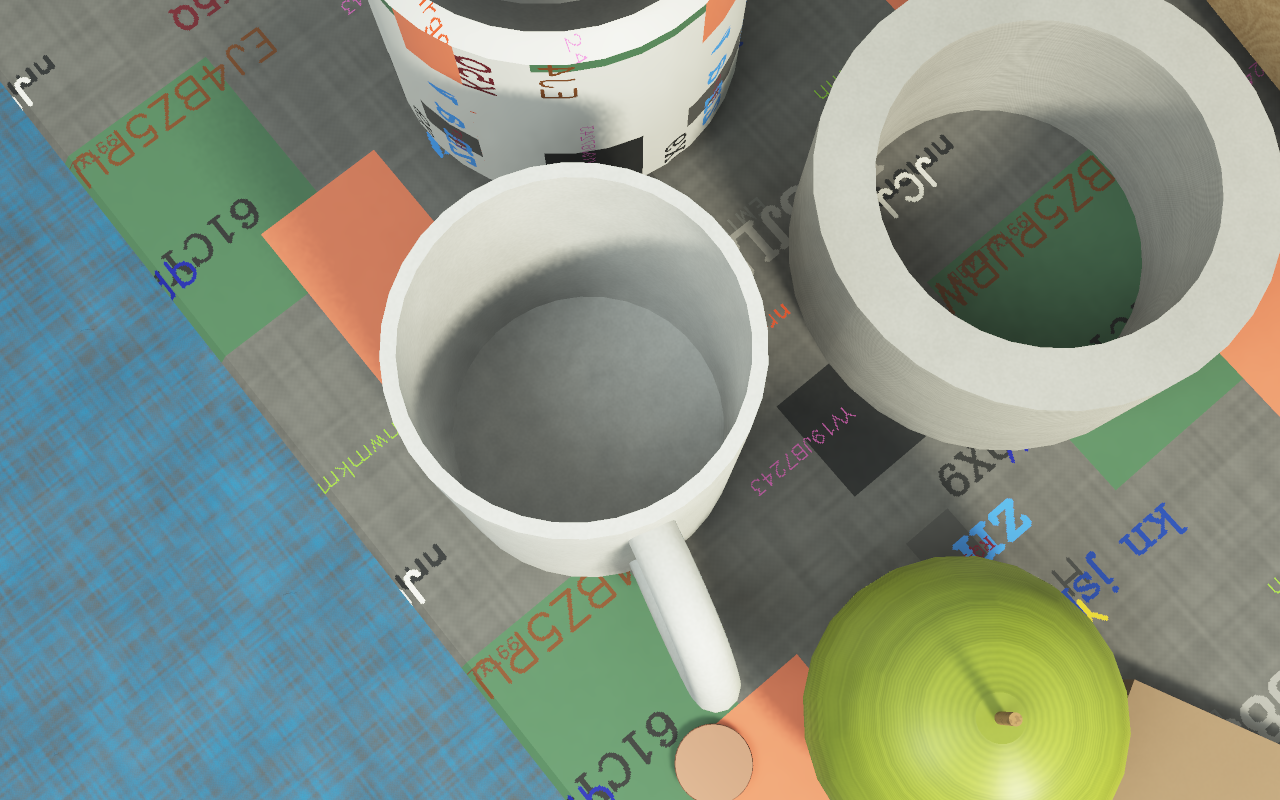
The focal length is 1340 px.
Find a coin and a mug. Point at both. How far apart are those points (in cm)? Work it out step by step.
Coin: pixel (713, 763), depth ≈ 31.2 cm
Mug: pixel (584, 382), depth ≈ 32.8 cm
Gap across the image ≈ 9.4 cm
Depth gap = 32.8 - 31.2 = 1.6 cm
Distance = √(gap across the image² + depth gap²) = √(9.4² + 1.6²) = 9.5 cm
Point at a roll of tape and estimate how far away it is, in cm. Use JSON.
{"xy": [1122, 111], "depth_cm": 32.3}
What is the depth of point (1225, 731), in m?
0.308
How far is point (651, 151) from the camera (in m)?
0.325
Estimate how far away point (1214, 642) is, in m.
0.320
